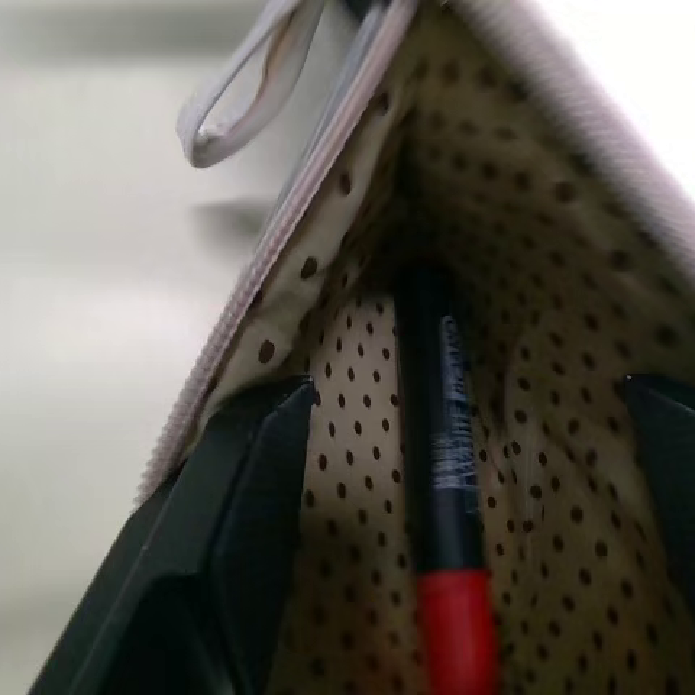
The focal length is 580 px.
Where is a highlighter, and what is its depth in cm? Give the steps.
Position in the image: (440, 484)
Edges: (406, 485), (475, 477)
Size in the image = sqrt((475 - 406)^2 + (485 - 477)^2) = 69 px
True size: about 1.6 cm
Depth = focal length * true size / size in the image = 580 * 1.6 / 69 = 13.4 cm
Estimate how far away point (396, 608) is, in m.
0.12
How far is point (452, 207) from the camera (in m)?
0.12
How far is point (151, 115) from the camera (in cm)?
12.1
